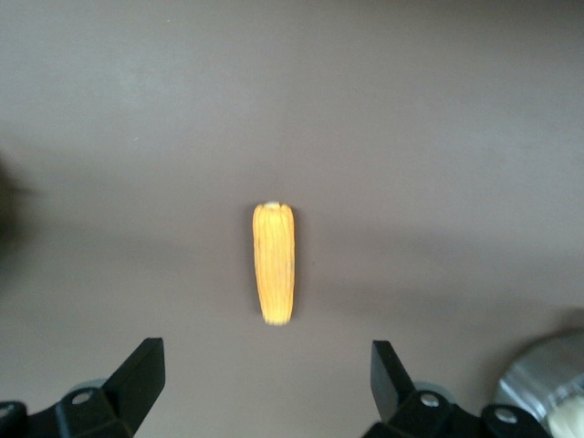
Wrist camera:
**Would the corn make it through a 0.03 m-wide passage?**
No.

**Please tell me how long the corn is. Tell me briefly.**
I'd put the corn at 0.159 m.

